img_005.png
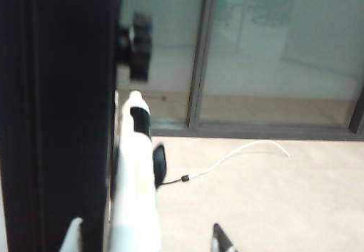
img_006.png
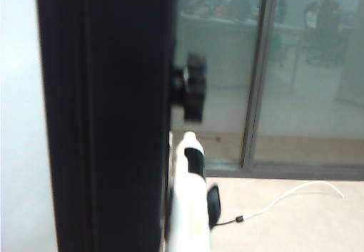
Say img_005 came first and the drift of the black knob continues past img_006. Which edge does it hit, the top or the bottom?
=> The bottom.
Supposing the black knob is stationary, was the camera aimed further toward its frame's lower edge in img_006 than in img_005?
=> No.
